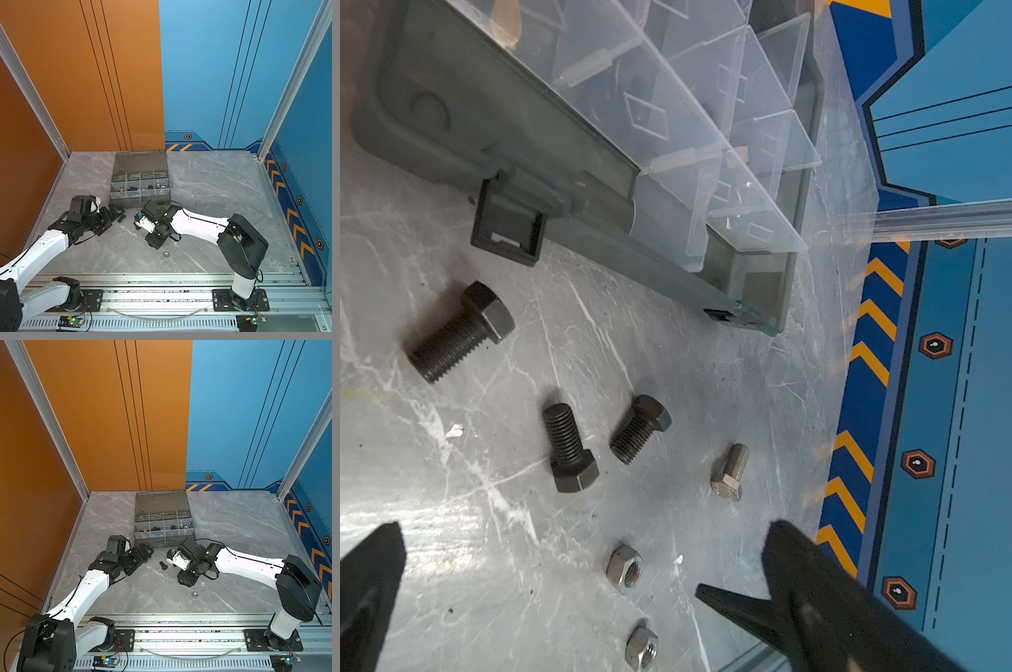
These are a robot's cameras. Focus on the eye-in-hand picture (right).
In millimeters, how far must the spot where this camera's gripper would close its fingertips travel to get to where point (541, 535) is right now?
132

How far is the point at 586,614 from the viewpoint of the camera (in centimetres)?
24.1

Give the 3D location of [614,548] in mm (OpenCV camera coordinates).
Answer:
(-44, 136, 257)

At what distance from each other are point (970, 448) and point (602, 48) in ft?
2.661

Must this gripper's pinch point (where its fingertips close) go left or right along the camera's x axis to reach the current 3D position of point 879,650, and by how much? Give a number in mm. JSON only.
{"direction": "right", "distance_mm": 56}

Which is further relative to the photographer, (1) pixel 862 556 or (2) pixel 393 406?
(1) pixel 862 556

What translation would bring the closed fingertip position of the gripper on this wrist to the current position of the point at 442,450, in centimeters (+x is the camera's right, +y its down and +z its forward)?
(-7.8, -0.2, 5.5)

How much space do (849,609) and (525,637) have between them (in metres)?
0.198

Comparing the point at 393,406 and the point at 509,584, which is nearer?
the point at 393,406

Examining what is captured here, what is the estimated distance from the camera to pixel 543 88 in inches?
6.51

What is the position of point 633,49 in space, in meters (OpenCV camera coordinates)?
(-0.017, -0.103, 0.143)

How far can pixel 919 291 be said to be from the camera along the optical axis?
32.49 inches

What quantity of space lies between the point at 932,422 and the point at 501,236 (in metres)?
0.817

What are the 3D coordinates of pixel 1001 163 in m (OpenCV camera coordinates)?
(0.472, -0.243, 0.697)

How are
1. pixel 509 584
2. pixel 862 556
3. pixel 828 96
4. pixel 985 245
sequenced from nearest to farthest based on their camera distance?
pixel 509 584
pixel 828 96
pixel 862 556
pixel 985 245

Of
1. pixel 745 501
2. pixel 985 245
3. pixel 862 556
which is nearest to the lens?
pixel 745 501

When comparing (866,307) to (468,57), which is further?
(866,307)

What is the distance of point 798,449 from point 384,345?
54.4 cm

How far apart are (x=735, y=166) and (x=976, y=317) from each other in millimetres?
733

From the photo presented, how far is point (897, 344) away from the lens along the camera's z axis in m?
0.818

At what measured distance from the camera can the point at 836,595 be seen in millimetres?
84

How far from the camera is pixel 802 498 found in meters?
0.623

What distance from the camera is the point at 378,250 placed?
118 mm

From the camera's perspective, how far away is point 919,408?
0.777 metres

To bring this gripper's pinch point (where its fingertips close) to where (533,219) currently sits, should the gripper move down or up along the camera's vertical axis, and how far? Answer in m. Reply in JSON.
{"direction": "up", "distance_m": 0.091}

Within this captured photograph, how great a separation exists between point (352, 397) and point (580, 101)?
0.517 ft

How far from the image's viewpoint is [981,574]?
0.690 m
